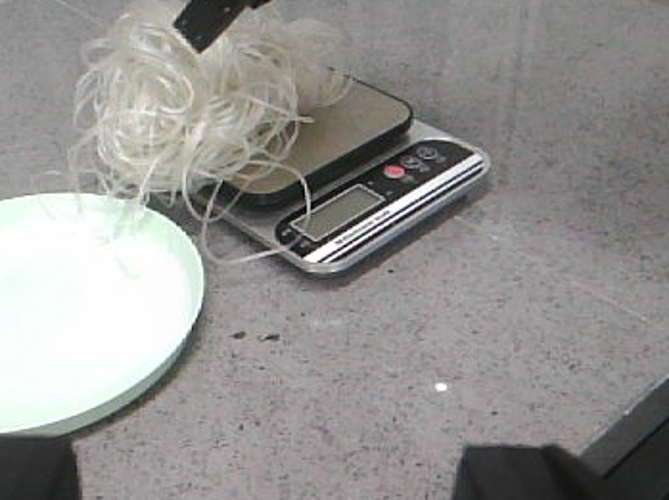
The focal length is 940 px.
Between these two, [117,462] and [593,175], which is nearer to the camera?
[117,462]

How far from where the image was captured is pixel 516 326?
476 mm

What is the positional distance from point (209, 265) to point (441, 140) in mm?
164

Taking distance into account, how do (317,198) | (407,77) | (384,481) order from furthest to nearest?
(407,77) → (317,198) → (384,481)

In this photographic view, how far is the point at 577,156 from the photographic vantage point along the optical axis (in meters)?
0.600

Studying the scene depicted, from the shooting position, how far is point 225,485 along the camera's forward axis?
1.307 ft

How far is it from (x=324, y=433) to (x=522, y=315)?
12.7 centimetres

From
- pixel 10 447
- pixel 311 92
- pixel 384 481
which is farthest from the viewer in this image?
pixel 311 92

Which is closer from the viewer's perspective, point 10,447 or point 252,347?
point 10,447

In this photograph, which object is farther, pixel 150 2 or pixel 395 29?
pixel 395 29

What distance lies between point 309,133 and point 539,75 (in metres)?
0.208

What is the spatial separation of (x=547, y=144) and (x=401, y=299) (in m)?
0.180

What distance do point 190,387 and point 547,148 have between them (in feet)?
0.953

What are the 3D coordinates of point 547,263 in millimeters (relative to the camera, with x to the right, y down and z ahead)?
(114, 7, 515)

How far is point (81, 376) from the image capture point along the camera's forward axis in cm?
44.4

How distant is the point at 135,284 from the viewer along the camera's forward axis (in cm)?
49.5

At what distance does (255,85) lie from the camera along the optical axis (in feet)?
1.704

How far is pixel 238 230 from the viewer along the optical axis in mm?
540

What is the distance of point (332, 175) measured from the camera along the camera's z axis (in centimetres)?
53.8

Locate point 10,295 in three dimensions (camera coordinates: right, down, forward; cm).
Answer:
(-17.3, 2.5, 49.3)

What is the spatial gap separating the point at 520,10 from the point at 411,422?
0.451 meters

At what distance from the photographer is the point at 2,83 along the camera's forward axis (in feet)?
2.290

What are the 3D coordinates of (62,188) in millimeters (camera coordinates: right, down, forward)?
(-171, -39, 583)
